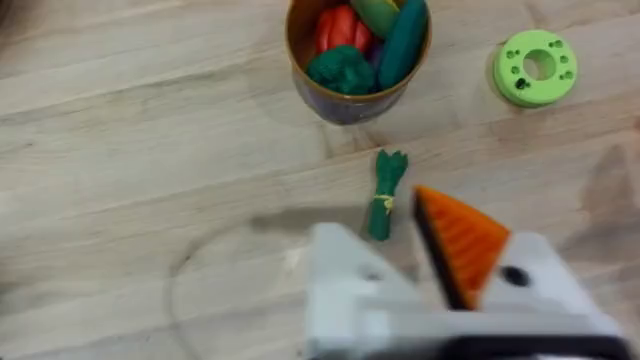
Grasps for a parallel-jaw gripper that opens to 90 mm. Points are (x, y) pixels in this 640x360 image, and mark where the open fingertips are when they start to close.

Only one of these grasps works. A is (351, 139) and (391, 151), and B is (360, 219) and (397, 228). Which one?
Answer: B

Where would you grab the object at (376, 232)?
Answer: [[364, 191], [401, 198]]

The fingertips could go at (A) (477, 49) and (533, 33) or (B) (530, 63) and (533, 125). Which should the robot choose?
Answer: B

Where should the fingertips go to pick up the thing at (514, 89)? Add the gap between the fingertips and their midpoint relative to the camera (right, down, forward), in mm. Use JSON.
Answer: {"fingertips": [[530, 72], [561, 106]], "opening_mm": 53, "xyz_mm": [266, -109, 423]}

